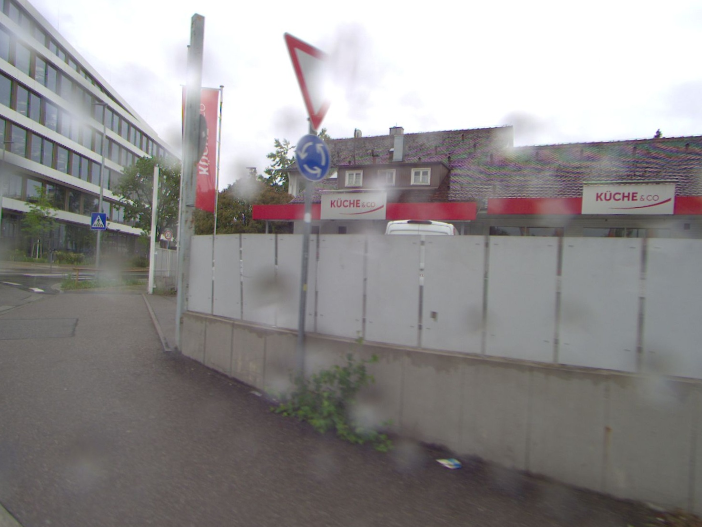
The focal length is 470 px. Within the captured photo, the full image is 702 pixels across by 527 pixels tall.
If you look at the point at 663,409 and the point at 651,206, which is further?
the point at 651,206

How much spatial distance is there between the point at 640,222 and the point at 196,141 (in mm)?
18694

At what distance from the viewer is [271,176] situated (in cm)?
3925

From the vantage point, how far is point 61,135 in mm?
56517

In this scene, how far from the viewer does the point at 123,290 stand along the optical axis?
16.2 metres

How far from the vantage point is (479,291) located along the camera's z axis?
12.2 feet

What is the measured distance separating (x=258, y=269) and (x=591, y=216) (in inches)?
681

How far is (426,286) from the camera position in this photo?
3913 millimetres

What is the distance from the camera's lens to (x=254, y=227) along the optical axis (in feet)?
75.0

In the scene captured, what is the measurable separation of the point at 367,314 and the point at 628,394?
2004 millimetres

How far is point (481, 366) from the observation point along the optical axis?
11.9ft

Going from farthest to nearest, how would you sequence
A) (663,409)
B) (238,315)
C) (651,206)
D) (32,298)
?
(651,206) → (32,298) → (238,315) → (663,409)

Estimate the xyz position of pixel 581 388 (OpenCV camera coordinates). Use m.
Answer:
(1.63, 0.85, 3.36)

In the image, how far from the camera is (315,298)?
444 cm

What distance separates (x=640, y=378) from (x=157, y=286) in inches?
556

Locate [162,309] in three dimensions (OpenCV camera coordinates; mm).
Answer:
(-4261, 1004, 10422)

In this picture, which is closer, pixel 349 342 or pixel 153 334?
pixel 349 342

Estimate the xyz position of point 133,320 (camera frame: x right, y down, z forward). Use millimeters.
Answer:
(-3944, 995, 8319)

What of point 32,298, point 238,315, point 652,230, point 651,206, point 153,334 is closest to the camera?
point 238,315

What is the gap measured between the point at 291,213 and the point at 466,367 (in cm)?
1680

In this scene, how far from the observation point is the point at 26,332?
21.9 ft

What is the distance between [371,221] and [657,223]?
11025 mm

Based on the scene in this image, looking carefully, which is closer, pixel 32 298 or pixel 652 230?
pixel 32 298
